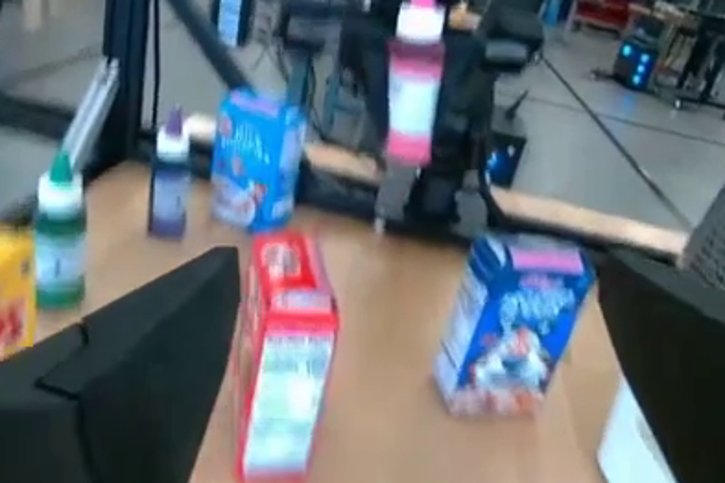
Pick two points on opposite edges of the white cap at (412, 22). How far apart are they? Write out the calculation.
Physical span ≈ 2.8 cm
Edge pixels: (397, 20), (442, 28)
Span in pixels = √((442 - 397)² + (28 - 20)²) = 46 px
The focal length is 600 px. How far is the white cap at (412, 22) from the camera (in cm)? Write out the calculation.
Distance from the camera = focal length · physical span / span in pixels = 600 · 2.8 / 46 = 36.5 cm
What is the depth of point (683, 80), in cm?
523.4
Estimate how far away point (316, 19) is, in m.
0.403
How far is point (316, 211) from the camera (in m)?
0.659
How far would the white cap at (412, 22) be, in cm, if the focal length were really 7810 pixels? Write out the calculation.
Distance from the camera = focal length · physical span / span in pixels = 7810 · 2.8 / 46 = 475.4 cm
